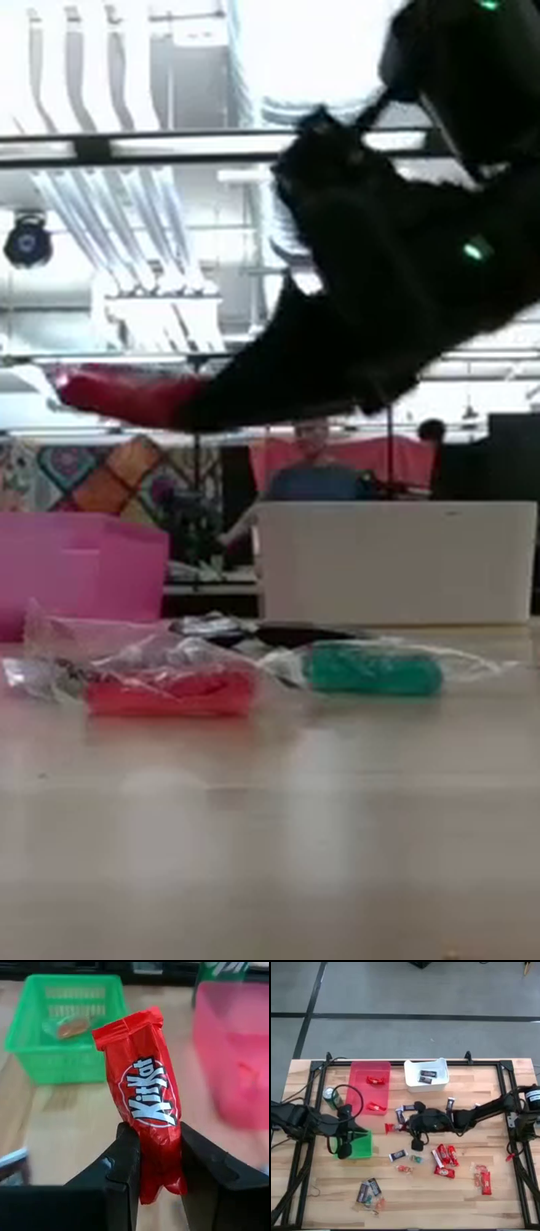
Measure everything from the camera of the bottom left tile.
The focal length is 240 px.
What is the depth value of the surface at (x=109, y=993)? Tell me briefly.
Looks like 31.9 cm.
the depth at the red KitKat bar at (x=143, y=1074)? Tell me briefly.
About 9.4 cm from the camera.
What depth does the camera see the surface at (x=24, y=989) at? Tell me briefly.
The depth is 27.3 cm.
